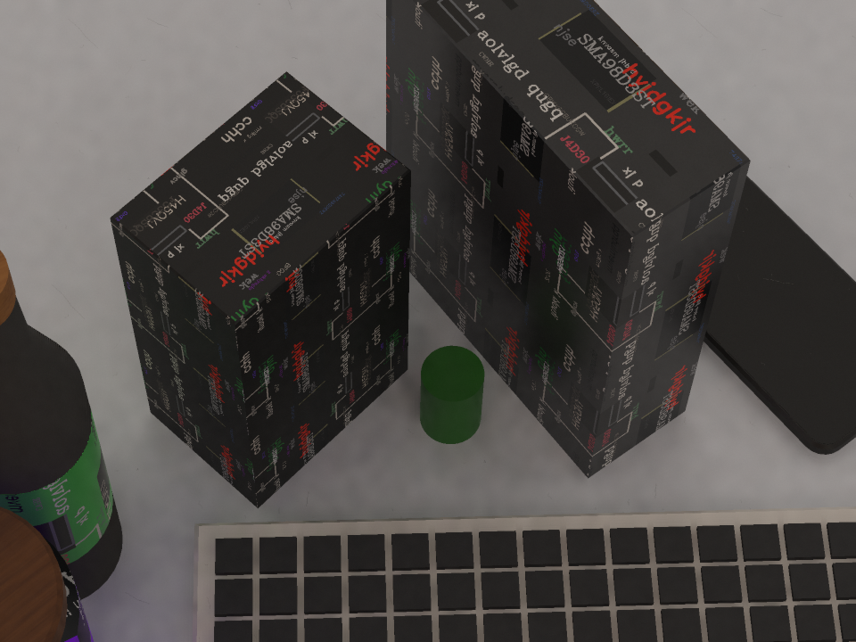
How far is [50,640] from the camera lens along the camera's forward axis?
77.9 centimetres

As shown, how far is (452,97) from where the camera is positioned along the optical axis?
865 millimetres

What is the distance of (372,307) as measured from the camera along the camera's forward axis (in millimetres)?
914

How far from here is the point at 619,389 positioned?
0.908 m

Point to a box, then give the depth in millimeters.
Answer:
(562,208), 833 millimeters

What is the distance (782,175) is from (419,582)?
28.3 cm

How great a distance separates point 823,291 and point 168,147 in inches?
12.68

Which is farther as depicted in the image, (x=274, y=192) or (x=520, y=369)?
(x=520, y=369)

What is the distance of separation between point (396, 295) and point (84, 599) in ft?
0.621

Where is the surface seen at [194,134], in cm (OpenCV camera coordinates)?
(-11.4, -9.1, 106.1)

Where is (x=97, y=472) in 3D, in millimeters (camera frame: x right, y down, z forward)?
(-133, 61, 876)

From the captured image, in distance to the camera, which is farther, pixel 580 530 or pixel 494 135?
pixel 580 530

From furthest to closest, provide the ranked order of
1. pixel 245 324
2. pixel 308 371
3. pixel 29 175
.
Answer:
pixel 29 175 > pixel 308 371 > pixel 245 324

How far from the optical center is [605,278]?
83.4 centimetres

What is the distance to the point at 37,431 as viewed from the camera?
0.812 meters

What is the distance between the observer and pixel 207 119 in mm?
1065

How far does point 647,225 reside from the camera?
795mm

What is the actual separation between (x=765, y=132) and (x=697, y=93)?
0.130ft
